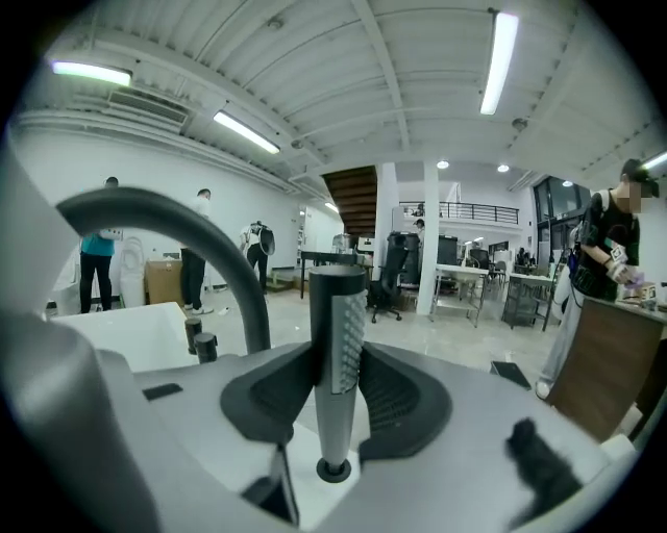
Input: Compared with the point at x=285, y=257, is the point at x=427, y=287 closer to the camera? Write 1 for yes and 0 for no.
Output: 1
Input: Compared with the point at x=303, y=166, is the point at x=206, y=181 closer to the camera? Write 1 for yes and 0 for no.
Output: 1
Input: Compared with the point at x=235, y=148, is the point at x=405, y=332 closer to the camera? Write 1 for yes and 0 for no.
Output: 1
Input: The point at x=275, y=145 is how far from the camera? Tell me briefly.
Output: Looks like 2.14 m.
